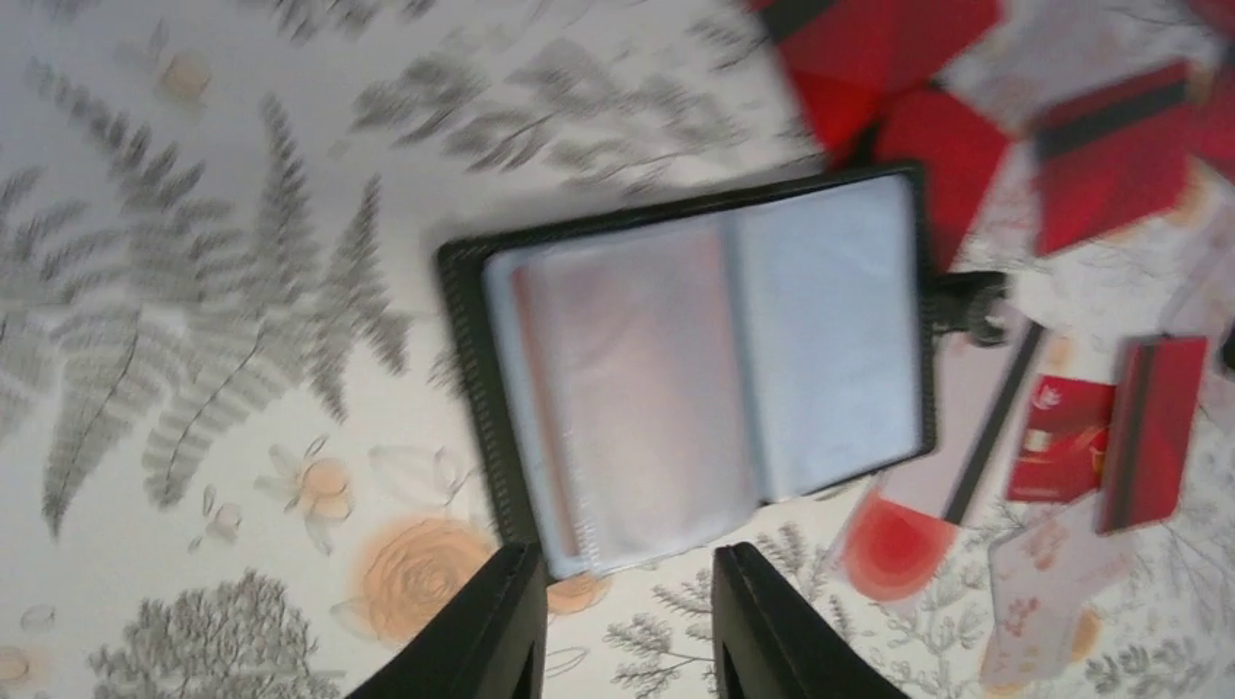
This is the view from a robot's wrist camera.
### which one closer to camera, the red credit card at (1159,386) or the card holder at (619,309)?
the card holder

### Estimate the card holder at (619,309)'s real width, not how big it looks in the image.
about 101 mm

